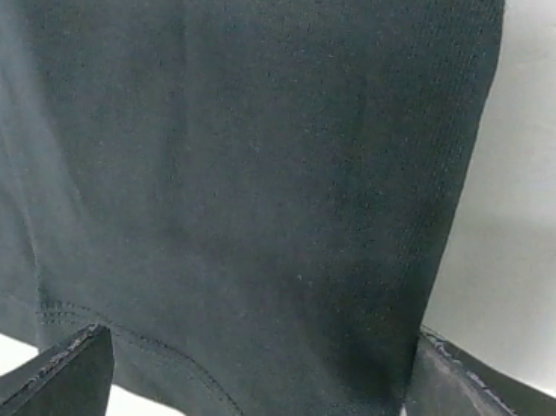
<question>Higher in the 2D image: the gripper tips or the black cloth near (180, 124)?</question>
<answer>The black cloth near (180, 124).</answer>
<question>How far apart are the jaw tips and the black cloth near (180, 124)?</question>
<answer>5.8 centimeters.</answer>
